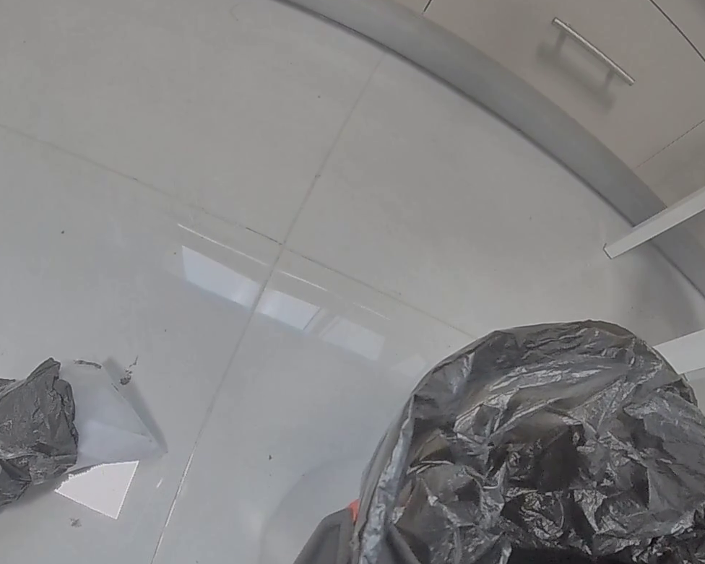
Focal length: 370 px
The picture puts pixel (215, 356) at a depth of thirty-two centimetres.
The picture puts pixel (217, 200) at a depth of thirty-nine centimetres.
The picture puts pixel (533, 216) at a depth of fifty-eight centimetres.
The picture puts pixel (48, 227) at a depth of thirty-one centimetres.
